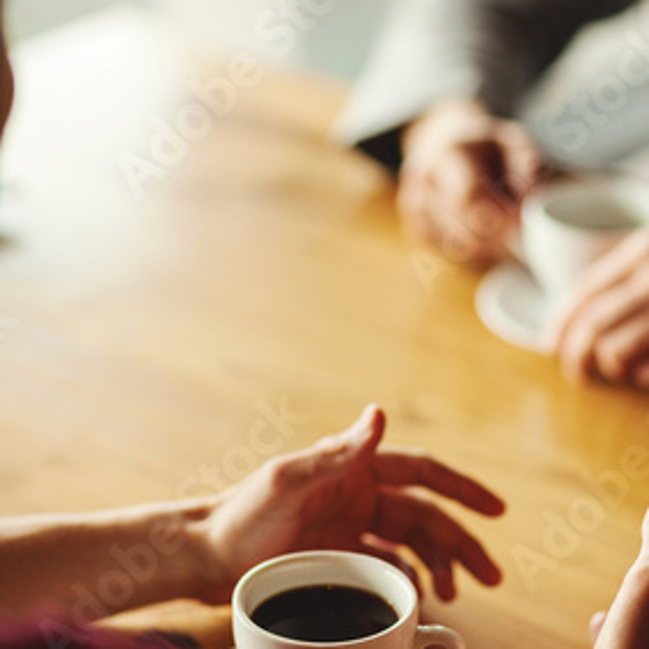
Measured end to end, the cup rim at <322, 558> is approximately 86 mm.
